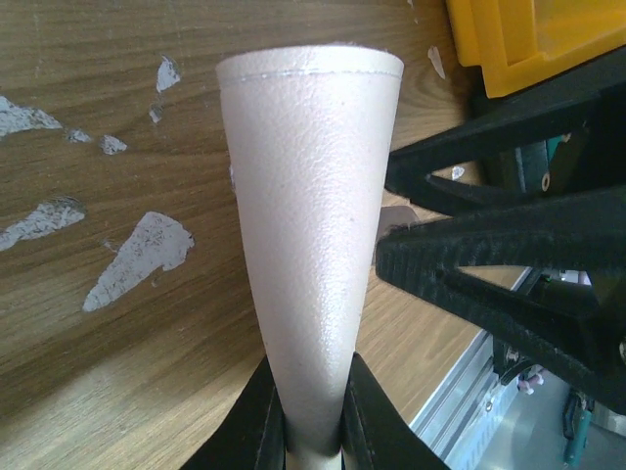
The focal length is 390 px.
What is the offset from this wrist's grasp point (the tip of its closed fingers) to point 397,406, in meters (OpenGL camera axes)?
(0.050, -0.065, -0.132)

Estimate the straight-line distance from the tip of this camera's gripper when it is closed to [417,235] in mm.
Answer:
44

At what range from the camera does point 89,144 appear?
0.309ft

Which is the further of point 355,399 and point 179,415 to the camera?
point 179,415

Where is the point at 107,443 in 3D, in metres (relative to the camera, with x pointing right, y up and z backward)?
(-0.057, -0.057, -0.106)

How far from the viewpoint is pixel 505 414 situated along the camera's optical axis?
1.286 feet

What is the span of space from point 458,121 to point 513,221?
0.173 m

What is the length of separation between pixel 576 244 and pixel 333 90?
0.203ft

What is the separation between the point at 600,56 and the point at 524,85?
0.037 meters

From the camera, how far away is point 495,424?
1.215ft

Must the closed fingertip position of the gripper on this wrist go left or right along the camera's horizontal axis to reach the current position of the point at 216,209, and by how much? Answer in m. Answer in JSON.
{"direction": "left", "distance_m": 0.031}

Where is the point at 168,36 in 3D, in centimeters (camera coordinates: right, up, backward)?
(-3.9, 5.6, -10.5)

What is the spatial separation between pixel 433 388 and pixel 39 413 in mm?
233

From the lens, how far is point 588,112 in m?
0.107

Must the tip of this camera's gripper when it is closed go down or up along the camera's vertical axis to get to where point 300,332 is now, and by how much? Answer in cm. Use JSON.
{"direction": "up", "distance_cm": 2.0}

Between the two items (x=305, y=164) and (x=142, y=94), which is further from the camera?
(x=142, y=94)

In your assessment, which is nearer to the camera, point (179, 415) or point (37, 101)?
point (37, 101)

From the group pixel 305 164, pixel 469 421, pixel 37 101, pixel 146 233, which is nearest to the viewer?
pixel 305 164

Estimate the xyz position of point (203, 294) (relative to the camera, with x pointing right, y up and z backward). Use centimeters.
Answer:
(-3.5, -1.8, -12.3)

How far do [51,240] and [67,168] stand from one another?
0.018 m

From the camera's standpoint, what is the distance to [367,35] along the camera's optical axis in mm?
165

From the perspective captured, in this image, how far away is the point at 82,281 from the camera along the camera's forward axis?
9.7 cm

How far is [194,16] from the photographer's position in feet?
0.358

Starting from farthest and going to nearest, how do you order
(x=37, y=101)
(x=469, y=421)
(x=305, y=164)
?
1. (x=469, y=421)
2. (x=37, y=101)
3. (x=305, y=164)

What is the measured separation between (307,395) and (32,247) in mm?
73

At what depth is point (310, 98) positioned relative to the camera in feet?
0.164

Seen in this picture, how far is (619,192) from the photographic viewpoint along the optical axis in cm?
8.0
